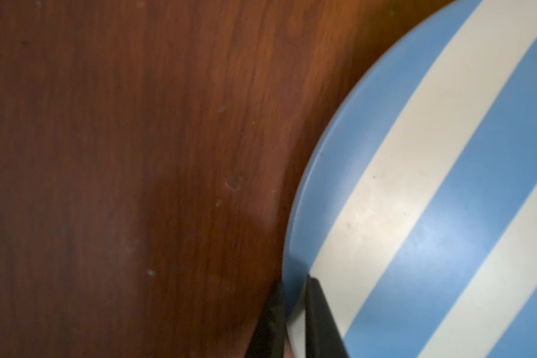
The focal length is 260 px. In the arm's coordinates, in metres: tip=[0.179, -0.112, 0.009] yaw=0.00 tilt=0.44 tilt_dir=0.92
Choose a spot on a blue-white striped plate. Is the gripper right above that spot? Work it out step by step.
Blue-white striped plate: pixel (479, 230)
Where the gripper would land: (292, 289)
Error right in the picture ≈ 0.073 m
Error up in the picture ≈ 0.017 m
Picture right, in the arm's axes = (cos(yaw), sin(yaw)) = (cos(0.00), sin(0.00)) = (1.000, 0.000)
Picture up, in the arm's axes = (-sin(yaw), cos(yaw)) = (0.000, 1.000)
Move = error right * picture right + error up * picture up = 0.073 * (1.000, 0.000) + 0.017 * (0.000, 1.000) = (0.073, 0.017) m
Target = tip + move = (0.179, -0.112) + (0.073, 0.017) = (0.252, -0.095) m
Length of the move = sqrt(0.073^2 + 0.017^2) = 0.075 m
Lined up (within 0.02 m)? 0.075 >= 0.02, so no
